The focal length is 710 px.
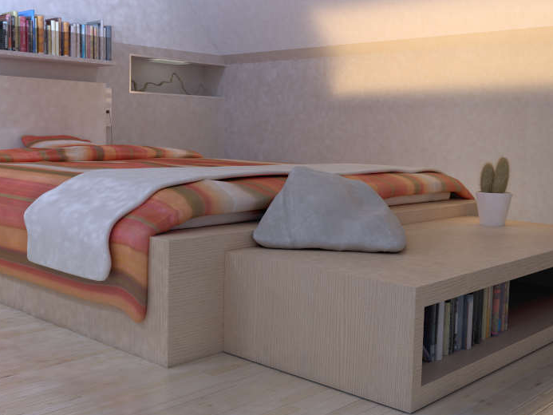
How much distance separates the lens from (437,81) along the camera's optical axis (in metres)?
4.79

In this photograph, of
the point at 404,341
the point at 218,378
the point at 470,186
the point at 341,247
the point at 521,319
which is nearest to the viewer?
the point at 404,341

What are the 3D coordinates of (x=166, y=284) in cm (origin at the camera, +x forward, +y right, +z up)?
(194, -30, -21)

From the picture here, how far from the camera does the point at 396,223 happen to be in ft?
7.37

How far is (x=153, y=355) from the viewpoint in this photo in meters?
2.00

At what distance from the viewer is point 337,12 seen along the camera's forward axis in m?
4.99

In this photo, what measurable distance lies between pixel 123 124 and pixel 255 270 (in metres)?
3.66

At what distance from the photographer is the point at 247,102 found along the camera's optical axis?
19.7 feet

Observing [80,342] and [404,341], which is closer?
[404,341]

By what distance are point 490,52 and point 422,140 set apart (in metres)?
0.73

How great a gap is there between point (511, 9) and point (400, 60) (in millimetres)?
905

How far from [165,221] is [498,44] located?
126 inches

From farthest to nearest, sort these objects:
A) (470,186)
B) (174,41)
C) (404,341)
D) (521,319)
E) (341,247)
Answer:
(174,41) > (470,186) > (521,319) > (341,247) > (404,341)

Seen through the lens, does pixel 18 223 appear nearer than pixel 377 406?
No

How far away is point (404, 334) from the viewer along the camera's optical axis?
169 cm

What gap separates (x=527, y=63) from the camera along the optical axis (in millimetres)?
4378

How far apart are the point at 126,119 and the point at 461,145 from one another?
2.49 meters

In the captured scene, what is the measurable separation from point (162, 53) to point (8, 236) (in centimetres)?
343

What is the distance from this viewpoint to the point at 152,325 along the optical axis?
200 cm

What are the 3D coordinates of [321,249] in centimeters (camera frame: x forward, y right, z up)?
(217, 14, -13)

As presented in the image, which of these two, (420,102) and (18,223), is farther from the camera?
(420,102)

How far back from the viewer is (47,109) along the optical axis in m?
4.80

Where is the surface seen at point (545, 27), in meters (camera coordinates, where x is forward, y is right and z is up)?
(4.23, 1.59, 1.06)
